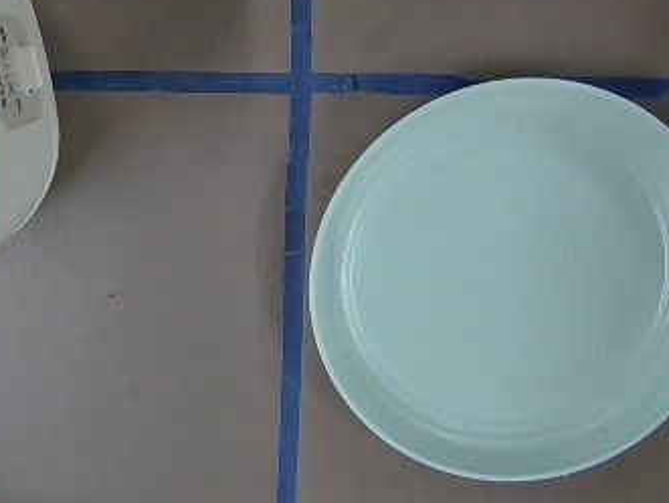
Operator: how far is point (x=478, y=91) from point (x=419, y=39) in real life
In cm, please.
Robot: 4.0 centimeters
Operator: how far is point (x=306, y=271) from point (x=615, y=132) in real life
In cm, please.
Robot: 16.3 centimeters
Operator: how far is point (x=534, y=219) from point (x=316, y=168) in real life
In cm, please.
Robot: 11.0 centimeters
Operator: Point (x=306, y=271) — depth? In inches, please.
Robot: 18.8 inches
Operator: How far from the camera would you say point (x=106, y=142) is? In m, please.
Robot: 0.456 meters
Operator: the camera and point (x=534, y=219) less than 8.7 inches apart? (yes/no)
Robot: no
